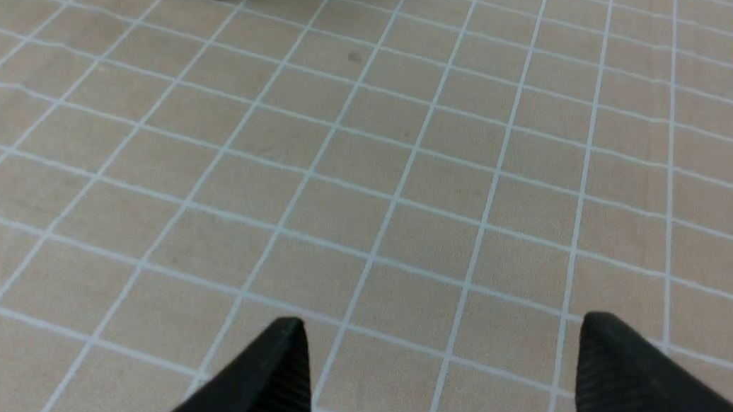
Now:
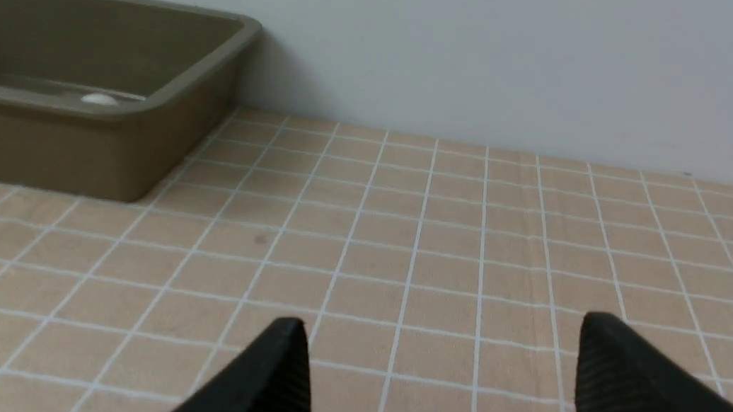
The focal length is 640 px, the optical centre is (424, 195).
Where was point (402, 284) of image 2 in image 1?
[503, 124]
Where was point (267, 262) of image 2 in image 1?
[361, 84]
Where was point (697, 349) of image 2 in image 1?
out of view
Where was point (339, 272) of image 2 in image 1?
[437, 104]
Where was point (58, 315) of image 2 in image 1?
[149, 122]
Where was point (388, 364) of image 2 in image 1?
[481, 213]
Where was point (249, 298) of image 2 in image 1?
[341, 124]
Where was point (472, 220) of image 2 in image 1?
[589, 54]
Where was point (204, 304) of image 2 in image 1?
[295, 125]
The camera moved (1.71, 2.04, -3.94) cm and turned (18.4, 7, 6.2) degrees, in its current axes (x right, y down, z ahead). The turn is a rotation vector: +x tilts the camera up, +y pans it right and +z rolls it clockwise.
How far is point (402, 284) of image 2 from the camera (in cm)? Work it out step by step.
Match in image 1: (503, 124)
Lens distortion: small
With the camera's turn undone = (503, 124) rotated by (-18.4, -7, -6.2) degrees = (428, 327)
Disparity in y = 327 - 284 = 43 px
Pixels from centre = 327 - 195 = 132 px
Depth = (focal length * move down - pixels from centre * move ahead) / disparity = (640 * 2.04 - 132 * (-3.94)) / 43 = (1305.6 - (-520.08)) / 43 = 1825.68 / 43 = 42.5 cm
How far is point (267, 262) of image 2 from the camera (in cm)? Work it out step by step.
Match in image 1: (361, 84)
Lens distortion: small
With the camera's turn undone = (361, 84) rotated by (-18.4, -7, -6.2) degrees = (280, 303)
Disparity in y = 303 - 262 = 41 px
Pixels from centre = 303 - 195 = 108 px
Depth = (focal length * move down - pixels from centre * move ahead) / disparity = (640 * 2.04 - 108 * (-3.94)) / 41 = (1305.6 - (-425.52)) / 41 = 1731.12 / 41 = 42.2 cm
